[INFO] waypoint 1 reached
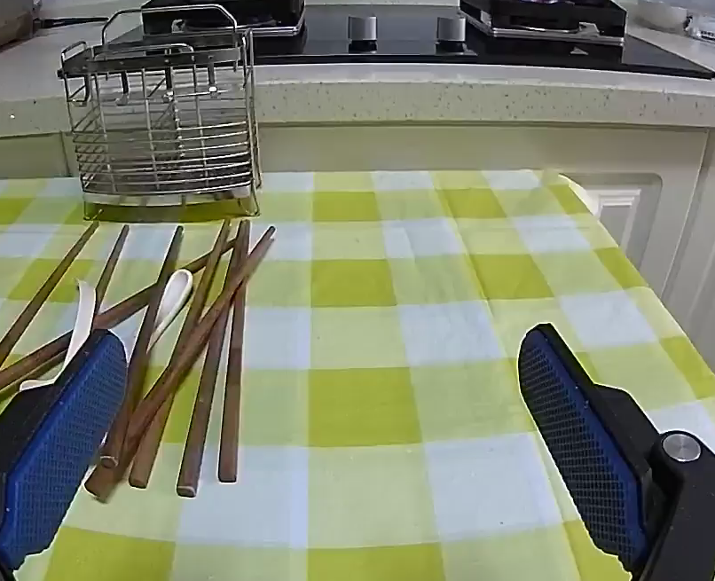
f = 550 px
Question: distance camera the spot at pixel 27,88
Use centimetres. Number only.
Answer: 48.6

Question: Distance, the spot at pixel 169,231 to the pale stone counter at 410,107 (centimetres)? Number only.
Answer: 24.2

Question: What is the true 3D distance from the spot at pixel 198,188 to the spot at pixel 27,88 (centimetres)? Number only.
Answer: 26.6

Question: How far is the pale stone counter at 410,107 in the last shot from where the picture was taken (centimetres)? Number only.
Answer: 48.0

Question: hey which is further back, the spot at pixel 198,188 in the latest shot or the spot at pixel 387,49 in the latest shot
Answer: spot at pixel 387,49 in the latest shot

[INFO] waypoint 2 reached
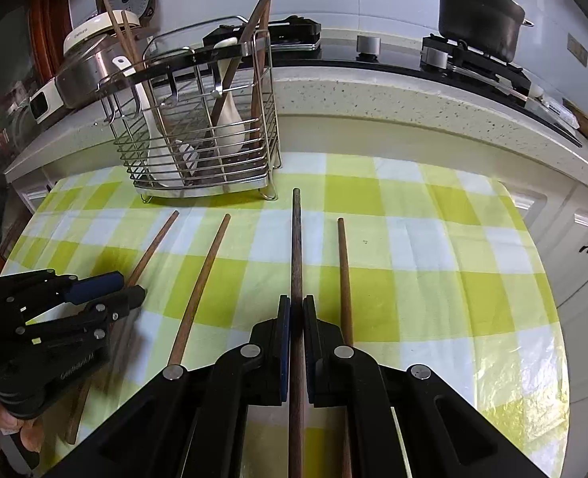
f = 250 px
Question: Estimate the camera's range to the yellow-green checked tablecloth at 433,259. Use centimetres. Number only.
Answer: 18.2

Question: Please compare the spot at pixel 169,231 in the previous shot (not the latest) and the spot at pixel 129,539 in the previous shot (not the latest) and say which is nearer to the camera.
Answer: spot at pixel 129,539 in the previous shot (not the latest)

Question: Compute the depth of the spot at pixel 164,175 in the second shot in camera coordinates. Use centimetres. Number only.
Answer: 20.5

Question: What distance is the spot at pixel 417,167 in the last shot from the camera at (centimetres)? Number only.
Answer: 26.5

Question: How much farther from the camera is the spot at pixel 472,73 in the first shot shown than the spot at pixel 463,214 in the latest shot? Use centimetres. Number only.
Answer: 28.2

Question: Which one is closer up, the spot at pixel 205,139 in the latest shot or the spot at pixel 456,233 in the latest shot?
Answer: spot at pixel 205,139 in the latest shot

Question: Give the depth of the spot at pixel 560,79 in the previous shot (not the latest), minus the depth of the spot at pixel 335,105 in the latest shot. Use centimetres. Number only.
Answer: 27.1

